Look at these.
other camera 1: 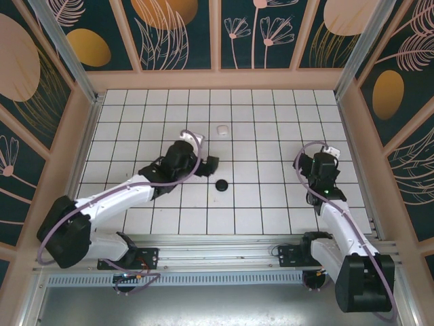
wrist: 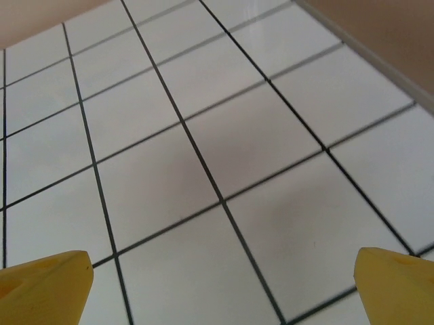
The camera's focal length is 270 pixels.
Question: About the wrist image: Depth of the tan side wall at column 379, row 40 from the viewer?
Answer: 298 mm

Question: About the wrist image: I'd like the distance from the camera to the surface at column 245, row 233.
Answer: 210 mm

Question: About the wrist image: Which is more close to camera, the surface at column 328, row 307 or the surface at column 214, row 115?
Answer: the surface at column 328, row 307

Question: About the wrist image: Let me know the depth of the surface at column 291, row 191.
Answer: 219 mm

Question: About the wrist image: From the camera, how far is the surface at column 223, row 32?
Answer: 335 mm

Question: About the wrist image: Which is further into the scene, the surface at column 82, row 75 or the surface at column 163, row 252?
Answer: the surface at column 82, row 75

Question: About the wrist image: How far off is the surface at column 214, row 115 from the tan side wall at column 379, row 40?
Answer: 208 mm

